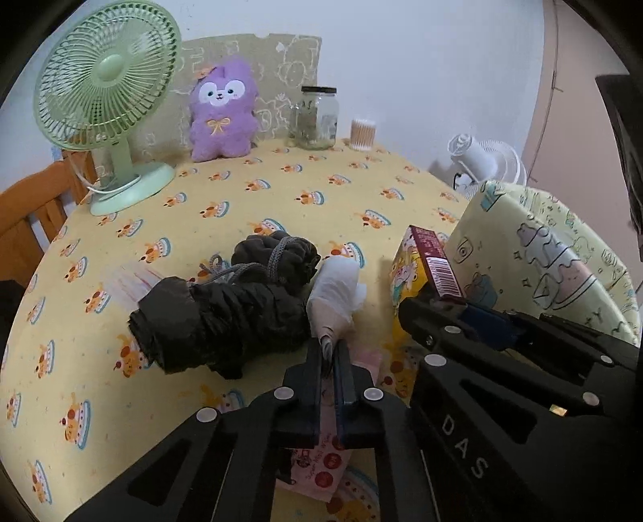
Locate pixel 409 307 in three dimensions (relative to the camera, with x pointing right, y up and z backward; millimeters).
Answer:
(45, -14, -124)

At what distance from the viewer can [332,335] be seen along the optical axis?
115 millimetres

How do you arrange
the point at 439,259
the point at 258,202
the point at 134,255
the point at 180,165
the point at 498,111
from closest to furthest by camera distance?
the point at 439,259
the point at 134,255
the point at 258,202
the point at 180,165
the point at 498,111

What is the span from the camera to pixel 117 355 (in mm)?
124

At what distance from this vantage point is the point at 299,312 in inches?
5.51

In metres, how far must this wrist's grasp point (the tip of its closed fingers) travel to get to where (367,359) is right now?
0.031

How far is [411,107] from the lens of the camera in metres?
0.562

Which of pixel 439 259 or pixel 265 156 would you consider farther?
pixel 265 156

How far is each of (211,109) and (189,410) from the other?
466 mm

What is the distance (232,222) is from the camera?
0.244 metres

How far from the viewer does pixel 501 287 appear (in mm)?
134

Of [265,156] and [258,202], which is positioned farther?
[265,156]

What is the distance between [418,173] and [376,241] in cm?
27.9

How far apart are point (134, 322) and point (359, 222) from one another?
9.08 inches

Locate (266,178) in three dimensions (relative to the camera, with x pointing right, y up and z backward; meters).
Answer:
(-0.085, 0.151, -0.335)

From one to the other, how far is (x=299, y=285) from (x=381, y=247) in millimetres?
106

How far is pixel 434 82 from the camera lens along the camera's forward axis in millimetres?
510

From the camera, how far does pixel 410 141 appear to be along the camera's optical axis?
25.50 inches

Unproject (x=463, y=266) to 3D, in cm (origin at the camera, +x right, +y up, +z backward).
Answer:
(10.4, 1.1, -16.5)

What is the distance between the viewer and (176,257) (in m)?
0.201

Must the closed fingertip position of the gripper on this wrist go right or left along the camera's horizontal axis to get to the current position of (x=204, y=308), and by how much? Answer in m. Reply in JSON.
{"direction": "left", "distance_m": 0.055}

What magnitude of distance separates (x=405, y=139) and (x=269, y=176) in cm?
52.2

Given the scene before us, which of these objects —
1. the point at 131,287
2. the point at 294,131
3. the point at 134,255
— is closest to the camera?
the point at 131,287

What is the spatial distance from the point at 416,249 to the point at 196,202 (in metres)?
0.267

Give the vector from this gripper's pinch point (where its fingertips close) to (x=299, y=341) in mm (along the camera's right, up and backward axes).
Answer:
(-14, 0, -8)

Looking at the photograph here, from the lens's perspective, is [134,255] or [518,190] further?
[134,255]

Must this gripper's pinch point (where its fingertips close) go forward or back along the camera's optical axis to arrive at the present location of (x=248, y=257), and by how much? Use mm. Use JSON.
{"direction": "forward", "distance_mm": 31}
